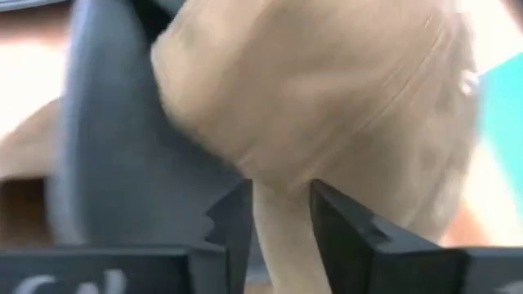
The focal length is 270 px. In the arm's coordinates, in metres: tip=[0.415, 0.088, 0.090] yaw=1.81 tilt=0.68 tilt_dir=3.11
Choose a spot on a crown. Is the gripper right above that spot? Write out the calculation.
Crown: pixel (327, 91)
Where the gripper would land: (282, 192)
Error right in the image ≈ 0.011 m
Error up in the image ≈ 0.035 m
Image right, in the arm's axes = (cos(yaw), sin(yaw)) = (cos(1.81), sin(1.81)) = (-0.237, 0.972)
Image up, in the arm's axes = (-sin(yaw), cos(yaw)) = (-0.972, -0.237)
Move = error right · image right + error up · image up = 0.011 · (-0.237, 0.972) + 0.035 · (-0.972, -0.237) = (-0.037, 0.002) m
Goal = tip + move = (0.415, 0.088) + (-0.037, 0.002) = (0.378, 0.090) m
Length of the move = √((-0.037)² + 0.002²) = 0.037 m
Lined up (within 0.02 m)? 0.037 ≥ 0.02, so no
